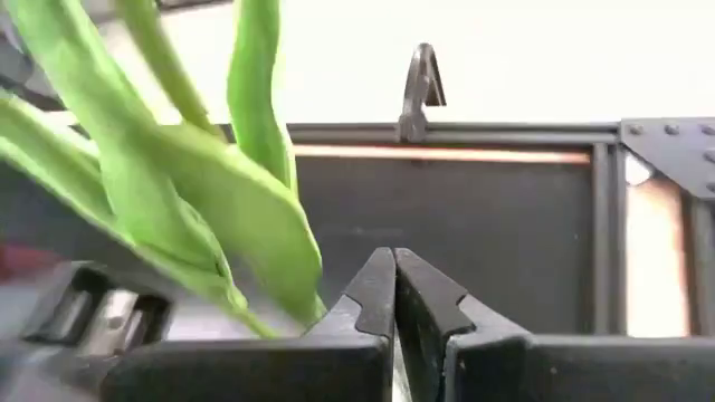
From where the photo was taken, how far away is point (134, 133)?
0.08m

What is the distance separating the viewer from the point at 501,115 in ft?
0.95

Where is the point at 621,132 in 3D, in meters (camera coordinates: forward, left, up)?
(0.247, -0.176, 0.047)

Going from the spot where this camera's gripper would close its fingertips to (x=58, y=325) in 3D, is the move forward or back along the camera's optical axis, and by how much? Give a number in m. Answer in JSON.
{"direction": "forward", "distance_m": 0.036}

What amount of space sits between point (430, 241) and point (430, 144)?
3.28 inches

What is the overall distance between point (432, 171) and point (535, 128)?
0.279 ft

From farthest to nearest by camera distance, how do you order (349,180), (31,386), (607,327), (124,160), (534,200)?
(349,180) > (534,200) > (607,327) > (31,386) > (124,160)

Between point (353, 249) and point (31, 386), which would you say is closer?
point (31, 386)

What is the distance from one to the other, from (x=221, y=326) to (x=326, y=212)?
140mm

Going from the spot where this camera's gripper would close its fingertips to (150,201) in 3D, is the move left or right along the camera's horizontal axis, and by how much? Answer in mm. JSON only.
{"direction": "left", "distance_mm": 64}

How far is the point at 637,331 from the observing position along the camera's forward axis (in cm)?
21.6

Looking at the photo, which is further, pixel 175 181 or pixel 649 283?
pixel 649 283

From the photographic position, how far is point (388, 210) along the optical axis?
309mm

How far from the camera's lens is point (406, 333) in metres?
0.09

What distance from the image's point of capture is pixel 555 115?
0.900 feet

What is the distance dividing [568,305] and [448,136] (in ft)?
0.49

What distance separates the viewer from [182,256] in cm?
9.6

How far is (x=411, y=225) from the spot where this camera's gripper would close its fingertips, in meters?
0.19

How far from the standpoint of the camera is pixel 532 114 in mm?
281

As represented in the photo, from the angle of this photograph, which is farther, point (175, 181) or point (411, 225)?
point (411, 225)

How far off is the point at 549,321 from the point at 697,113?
6.64 inches

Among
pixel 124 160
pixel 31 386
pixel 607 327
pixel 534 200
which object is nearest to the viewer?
pixel 124 160

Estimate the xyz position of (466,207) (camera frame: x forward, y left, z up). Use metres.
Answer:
(0.287, -0.079, -0.005)

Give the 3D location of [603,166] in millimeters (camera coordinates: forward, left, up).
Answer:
(248, -163, 24)

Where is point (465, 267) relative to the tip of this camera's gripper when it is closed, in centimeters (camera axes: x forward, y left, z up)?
(16.2, -6.4, -3.1)

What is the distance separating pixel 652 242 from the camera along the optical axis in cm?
22.8

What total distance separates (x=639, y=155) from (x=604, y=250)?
69mm
